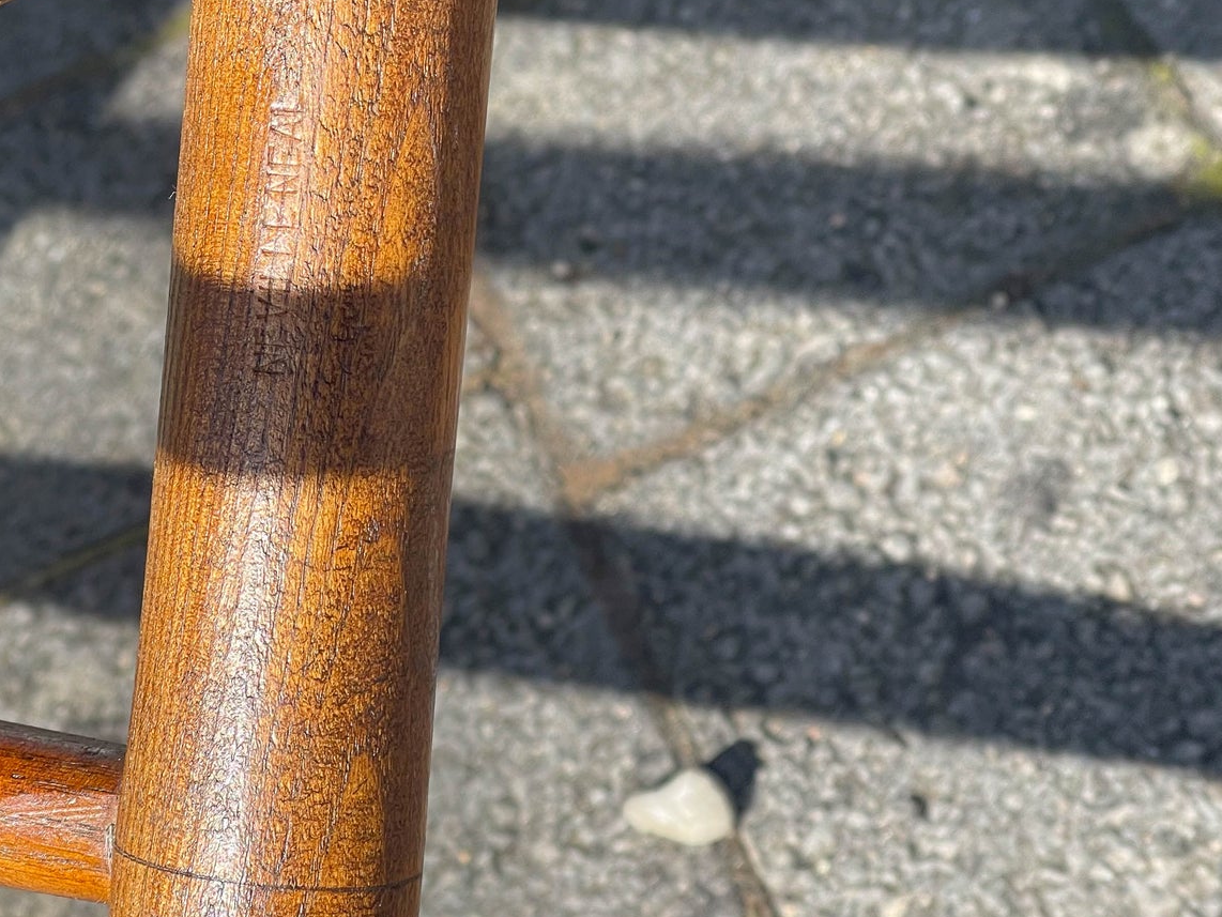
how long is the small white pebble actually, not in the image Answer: That's around 19 mm.
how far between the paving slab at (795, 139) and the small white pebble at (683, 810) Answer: Just about 129 mm.
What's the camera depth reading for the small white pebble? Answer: Around 392 mm.
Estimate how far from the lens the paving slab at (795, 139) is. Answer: Approximately 444 mm.
